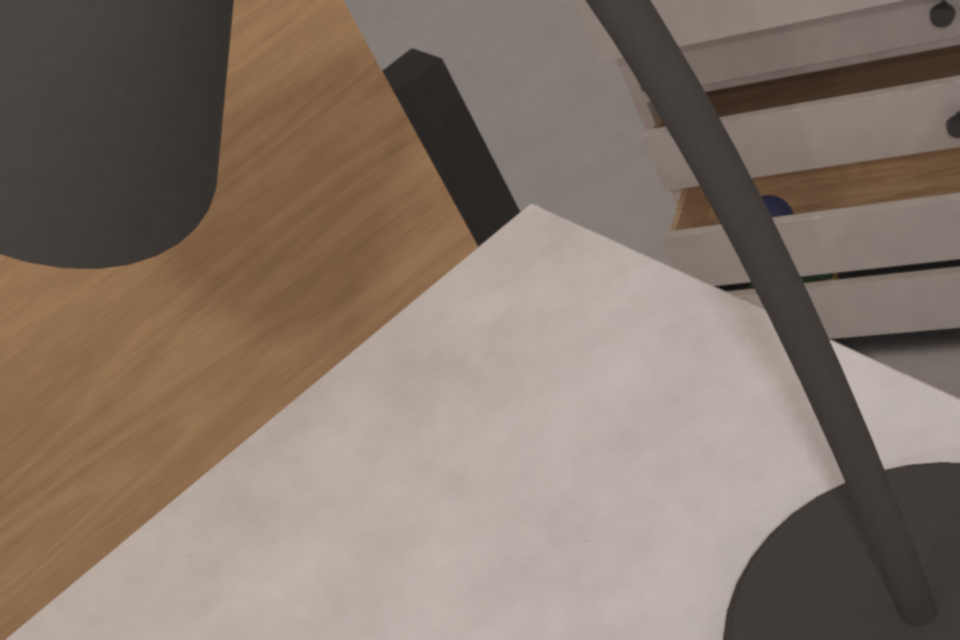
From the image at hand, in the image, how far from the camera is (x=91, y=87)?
30.4 centimetres

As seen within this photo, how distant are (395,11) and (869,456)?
281.4 centimetres

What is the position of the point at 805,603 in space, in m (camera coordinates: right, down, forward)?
(0.111, 0.097, 0.457)

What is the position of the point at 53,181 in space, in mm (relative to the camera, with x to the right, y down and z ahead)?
(-101, -33, 315)

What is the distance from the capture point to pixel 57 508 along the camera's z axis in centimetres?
80.5

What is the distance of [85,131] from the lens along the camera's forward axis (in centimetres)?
31.0

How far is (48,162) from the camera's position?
12.27 inches

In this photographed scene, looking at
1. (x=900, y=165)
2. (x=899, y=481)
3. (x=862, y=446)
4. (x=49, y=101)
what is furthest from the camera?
(x=900, y=165)

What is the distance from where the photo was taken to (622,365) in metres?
0.612

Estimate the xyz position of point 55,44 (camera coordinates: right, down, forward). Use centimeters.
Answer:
(-9.5, -6.1, 29.7)

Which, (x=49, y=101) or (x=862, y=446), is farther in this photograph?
(x=862, y=446)

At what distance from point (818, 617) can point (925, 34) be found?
1.203m

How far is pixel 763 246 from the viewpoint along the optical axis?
337mm

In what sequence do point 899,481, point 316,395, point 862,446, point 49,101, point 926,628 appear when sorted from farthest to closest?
point 316,395 → point 899,481 → point 926,628 → point 862,446 → point 49,101

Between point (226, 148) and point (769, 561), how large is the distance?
0.443 meters

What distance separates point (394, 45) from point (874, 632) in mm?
2626

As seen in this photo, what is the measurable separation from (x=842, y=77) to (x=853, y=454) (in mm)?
1420

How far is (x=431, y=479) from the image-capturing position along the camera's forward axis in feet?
1.999

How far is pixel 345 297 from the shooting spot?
86.7cm

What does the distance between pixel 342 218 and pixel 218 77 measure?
1.688 feet

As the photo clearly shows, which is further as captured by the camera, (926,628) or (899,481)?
(899,481)

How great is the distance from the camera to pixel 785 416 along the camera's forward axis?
1.796 feet
